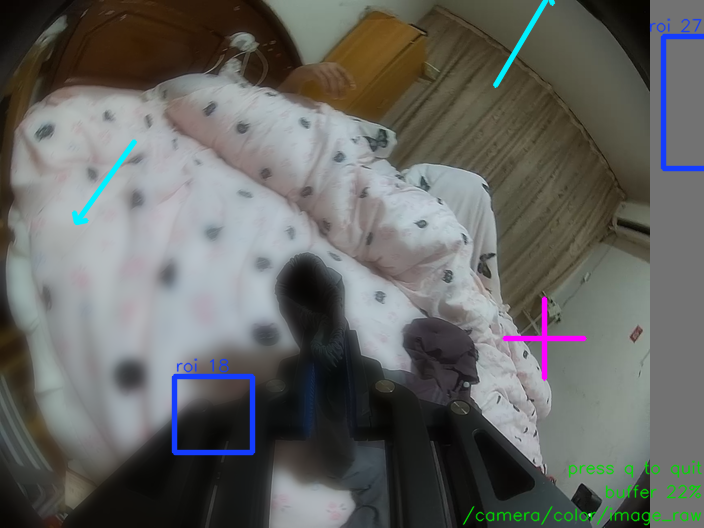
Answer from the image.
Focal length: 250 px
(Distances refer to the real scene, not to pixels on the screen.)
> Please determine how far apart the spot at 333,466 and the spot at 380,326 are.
Just about 29.4 cm.
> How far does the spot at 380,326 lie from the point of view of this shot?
Estimated at 42.0 cm.
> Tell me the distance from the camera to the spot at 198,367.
It's 17.9 cm away.
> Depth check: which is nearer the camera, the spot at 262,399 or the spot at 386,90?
The spot at 262,399, I think.
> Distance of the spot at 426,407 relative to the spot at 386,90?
Looks like 199.5 cm.
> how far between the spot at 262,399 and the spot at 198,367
They're about 14.3 cm apart.
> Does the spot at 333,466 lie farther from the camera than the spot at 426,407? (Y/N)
Y
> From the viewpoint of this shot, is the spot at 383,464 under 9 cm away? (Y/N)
N
